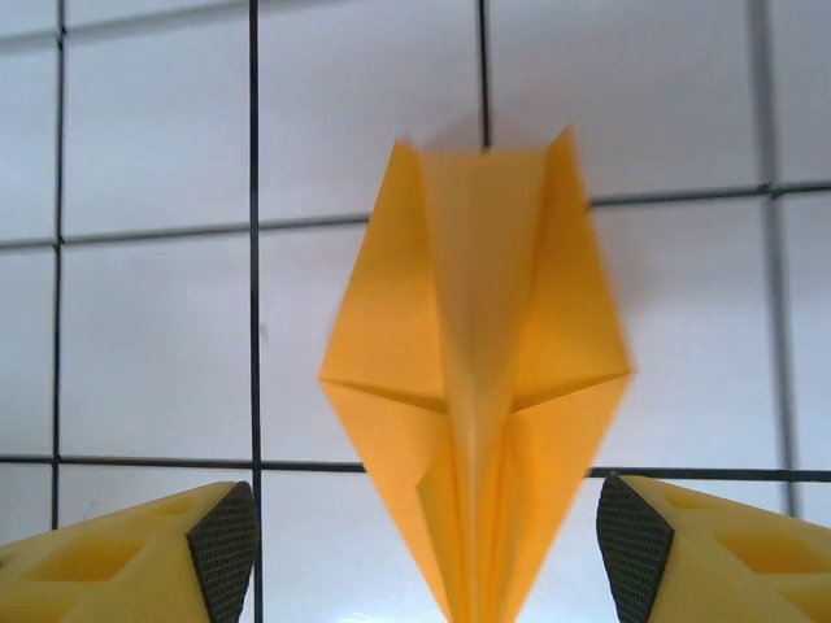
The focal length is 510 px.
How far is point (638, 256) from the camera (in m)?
0.189
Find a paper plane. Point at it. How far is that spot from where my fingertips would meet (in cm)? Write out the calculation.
Where the fingertips would meet: at (426, 506), depth ≈ 9.3 cm
Paper plane: at (474, 377), depth ≈ 18.7 cm
Forward = object depth - fingertip depth = 18.7 - 9.3 = 9.4 cm
Right of the fingertips ≈ 2.0 cm
Down from the fingertips ≈ -1.3 cm
Total distance = √(forward² + right² + down²) = √(9.4² + 2.0² + (-1.3)²) = 9.7 cm
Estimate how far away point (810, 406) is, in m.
0.176
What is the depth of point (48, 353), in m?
0.236
